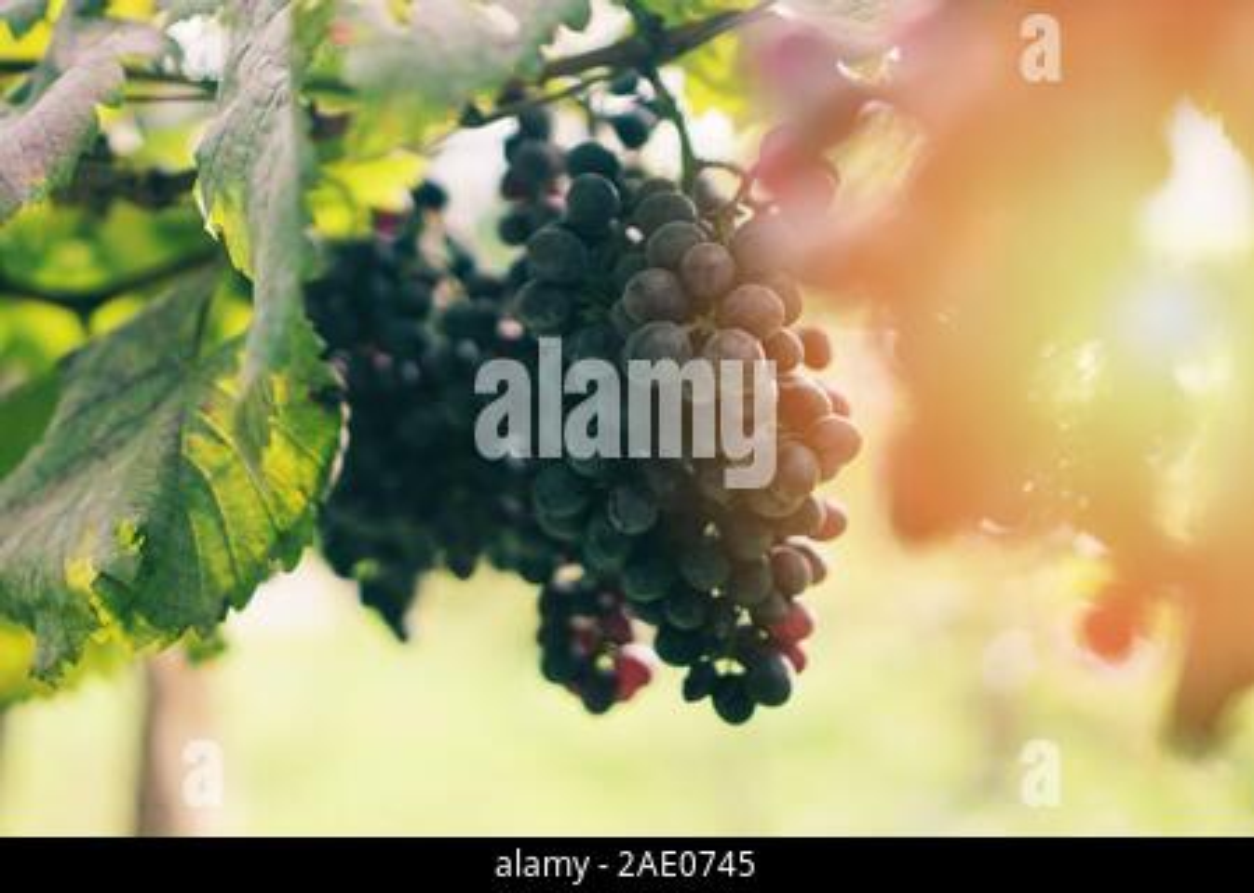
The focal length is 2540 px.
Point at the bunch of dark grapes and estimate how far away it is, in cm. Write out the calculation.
Location: (682, 506)
Edge pixels: (599, 143), (761, 701)
Size in pixels = √((761 - 599)² + (701 - 143)²) = 581 px
Physical size ≈ 16.0 cm
Distance from the camera = focal length · physical size / size in pixels = 2540 · 16.0 / 581 = 69.9 cm
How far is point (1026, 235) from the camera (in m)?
0.579
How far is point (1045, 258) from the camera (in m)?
0.577
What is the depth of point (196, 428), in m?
0.715
